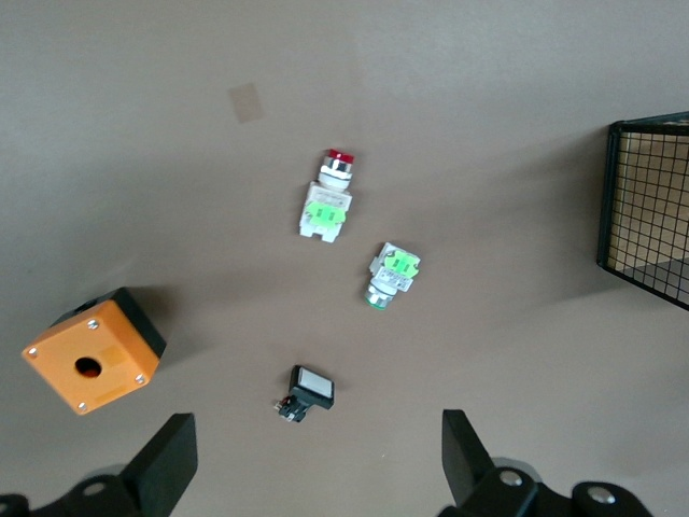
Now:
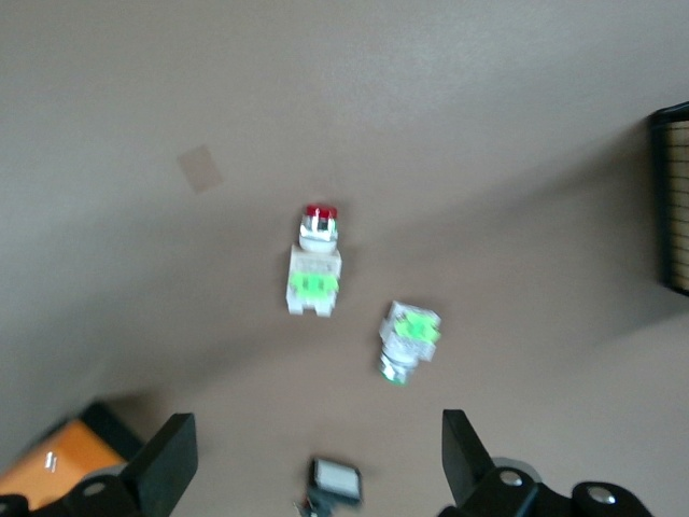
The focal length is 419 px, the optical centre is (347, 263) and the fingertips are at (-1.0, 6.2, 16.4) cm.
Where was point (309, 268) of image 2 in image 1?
[325, 200]
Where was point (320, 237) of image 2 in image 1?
[337, 176]
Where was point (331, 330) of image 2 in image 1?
[331, 257]
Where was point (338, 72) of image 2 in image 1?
[373, 42]
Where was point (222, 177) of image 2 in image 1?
[263, 112]
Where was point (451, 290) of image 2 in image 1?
[433, 240]
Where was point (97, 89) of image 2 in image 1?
[169, 18]
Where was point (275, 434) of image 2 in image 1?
[268, 340]
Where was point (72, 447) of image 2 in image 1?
[107, 317]
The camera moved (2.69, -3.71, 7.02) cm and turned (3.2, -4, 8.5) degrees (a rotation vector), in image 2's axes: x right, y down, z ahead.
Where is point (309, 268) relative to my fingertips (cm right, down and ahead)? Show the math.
In image 1: (325, 200)
Lens distortion: small
With the camera's turn undone = (325, 200) rotated by (-3.2, 4, -8.5) degrees = (347, 226)
Parallax in y = 226 - 268 = -42 px
Pixels from centre = 226 - 263 = -37 px
Depth = (focal length · move down - pixels from centre · move ahead) / parallax = (419 · (-3.71) - (-37) · 7.02) / (-42) = (-1554.49 - (-259.74)) / (-42) = -1294.75 / (-42) = 30.8 cm
Right of the camera = (x - centre x) · depth / focal length = (309 - 347) · 30.8 / 419 = -2.8 cm
Down from the camera = (y - centre y) · depth / focal length = (268 - 263) · 30.8 / 419 = 0.4 cm
Offset = (right, down, depth) - fingertips = (-2.8, 0.4, 30.8) - (-1.0, 6.2, 16.4) = (-1.8, -5.8, 14.4) cm
Would the fingertips close on that exact spot? no
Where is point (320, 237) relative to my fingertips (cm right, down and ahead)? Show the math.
In image 1: (337, 176)
Lens distortion: small
With the camera's turn undone = (337, 176) rotated by (-3.2, 4, -8.5) degrees = (355, 200)
Parallax in y = 200 - 237 = -37 px
Pixels from centre = 200 - 263 = -63 px
Depth = (focal length · move down - pixels from centre · move ahead) / parallax = (419 · (-3.71) - (-63) · 7.02) / (-37) = (-1554.49 - (-442.26)) / (-37) = -1112.23 / (-37) = 30.1 cm
Right of the camera = (x - centre x) · depth / focal length = (320 - 347) · 30.1 / 419 = -1.9 cm
Down from the camera = (y - centre y) · depth / focal length = (237 - 263) · 30.1 / 419 = -1.9 cm
Offset = (right, down, depth) - fingertips = (-1.9, -1.9, 30.1) - (-1.0, 6.2, 16.4) = (-0.9, -8.1, 13.7) cm
Would the fingertips close on that exact spot? no
